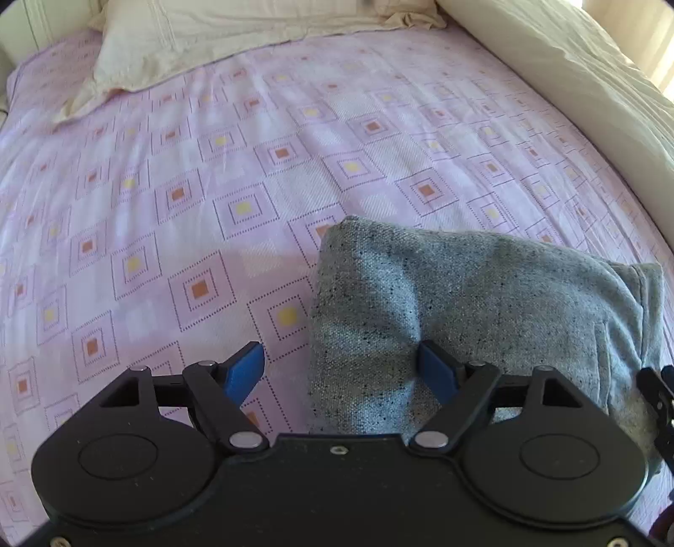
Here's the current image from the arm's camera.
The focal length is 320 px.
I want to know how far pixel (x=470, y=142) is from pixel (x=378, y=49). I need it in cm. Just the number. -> 20.7
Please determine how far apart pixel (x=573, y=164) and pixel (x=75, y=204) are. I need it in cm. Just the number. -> 50.0
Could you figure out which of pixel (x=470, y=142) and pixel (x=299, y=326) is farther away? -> pixel (x=470, y=142)
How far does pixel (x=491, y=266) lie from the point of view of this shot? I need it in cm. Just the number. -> 14.1
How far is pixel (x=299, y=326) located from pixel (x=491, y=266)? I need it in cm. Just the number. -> 10.3
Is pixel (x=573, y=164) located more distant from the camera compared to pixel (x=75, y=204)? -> Yes.
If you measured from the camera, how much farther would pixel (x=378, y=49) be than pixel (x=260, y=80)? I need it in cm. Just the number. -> 6.3
